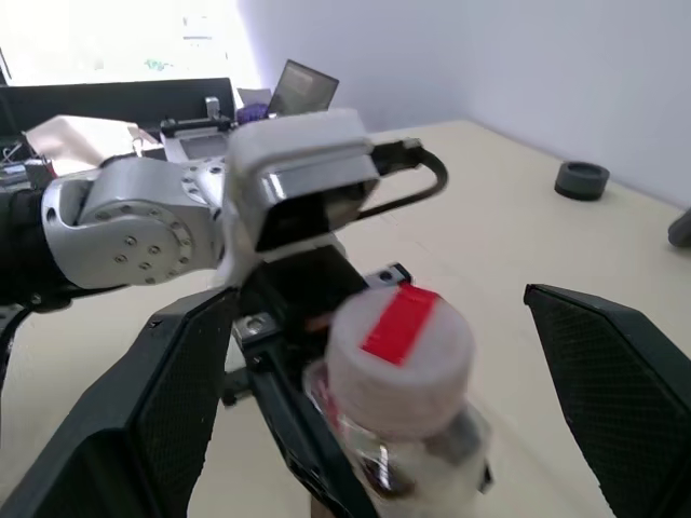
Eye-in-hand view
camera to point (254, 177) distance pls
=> I'd estimate 5.1 inches.
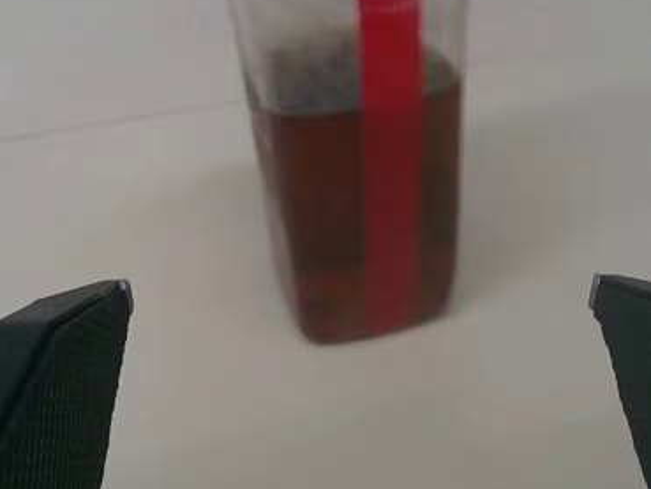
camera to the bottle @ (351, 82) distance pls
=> I'd estimate 5.8 inches.
